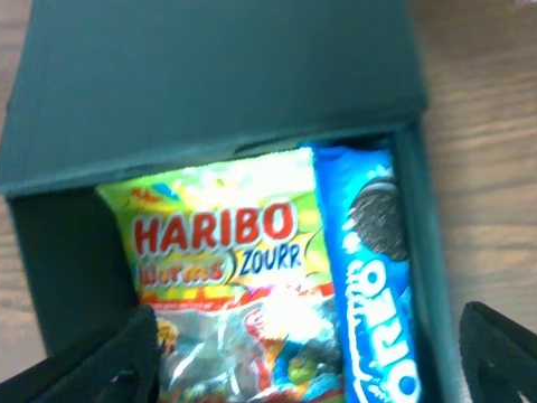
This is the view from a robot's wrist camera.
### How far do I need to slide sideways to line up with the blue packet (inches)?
right: 1.2 in

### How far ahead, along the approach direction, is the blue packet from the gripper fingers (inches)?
about 3.2 in

